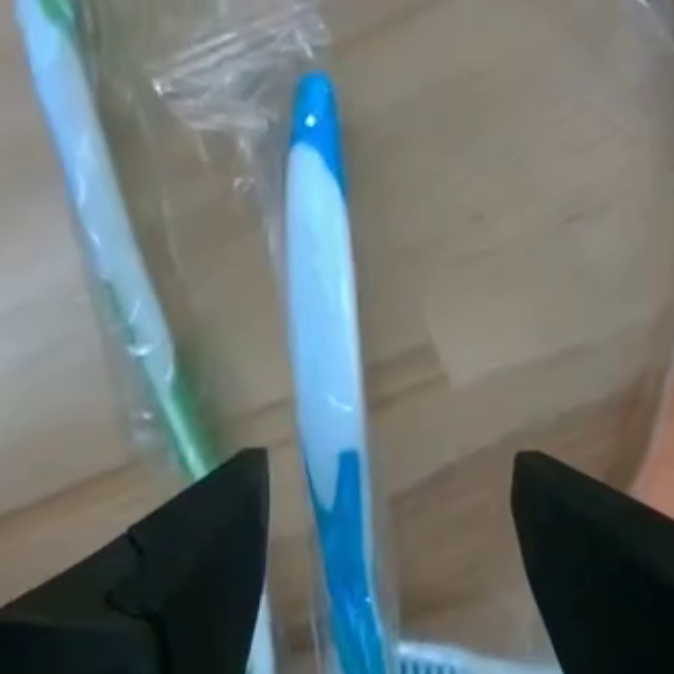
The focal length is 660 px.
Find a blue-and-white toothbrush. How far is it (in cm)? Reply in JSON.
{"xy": [325, 368], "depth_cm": 10.7}
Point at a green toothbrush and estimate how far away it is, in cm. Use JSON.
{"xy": [107, 266], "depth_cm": 11.5}
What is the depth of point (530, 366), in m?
0.125
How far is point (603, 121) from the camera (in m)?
0.105
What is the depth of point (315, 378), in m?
0.108
